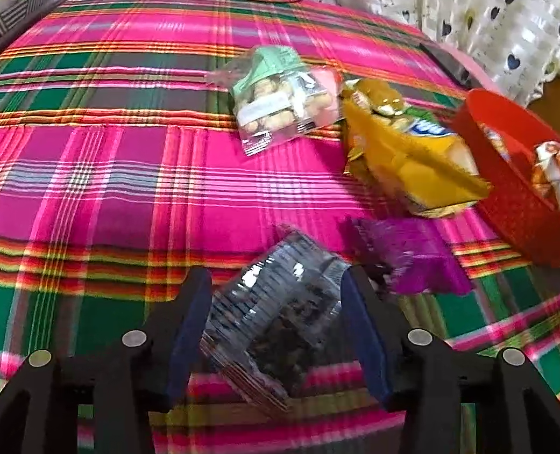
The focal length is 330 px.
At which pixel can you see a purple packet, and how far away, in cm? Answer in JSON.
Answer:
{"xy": [410, 260], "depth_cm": 16.4}

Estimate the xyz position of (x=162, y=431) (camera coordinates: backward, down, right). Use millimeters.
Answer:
(-118, 91, -50)

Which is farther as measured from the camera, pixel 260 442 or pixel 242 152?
pixel 242 152

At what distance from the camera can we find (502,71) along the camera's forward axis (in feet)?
2.514

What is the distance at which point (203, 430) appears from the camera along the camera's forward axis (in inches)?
4.84

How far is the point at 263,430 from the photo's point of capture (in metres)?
0.128

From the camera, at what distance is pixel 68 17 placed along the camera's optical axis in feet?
1.093

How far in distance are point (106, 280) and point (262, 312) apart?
0.082 meters

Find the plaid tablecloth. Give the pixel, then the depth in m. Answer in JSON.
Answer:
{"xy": [87, 179], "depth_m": 0.186}

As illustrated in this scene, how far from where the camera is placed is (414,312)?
181 millimetres

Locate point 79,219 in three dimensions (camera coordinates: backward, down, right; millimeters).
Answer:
(-168, -2, -117)

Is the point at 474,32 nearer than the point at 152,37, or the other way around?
the point at 152,37

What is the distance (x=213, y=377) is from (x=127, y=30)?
1.294 ft

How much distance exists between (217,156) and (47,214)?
0.401ft

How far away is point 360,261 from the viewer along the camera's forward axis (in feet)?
0.638

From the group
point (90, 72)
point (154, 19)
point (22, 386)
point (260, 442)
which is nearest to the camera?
point (22, 386)

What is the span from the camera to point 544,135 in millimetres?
316

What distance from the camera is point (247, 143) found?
21.3 centimetres

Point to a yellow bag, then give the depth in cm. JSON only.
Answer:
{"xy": [410, 163], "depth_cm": 17.1}

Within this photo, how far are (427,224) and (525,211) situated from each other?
4.25 inches
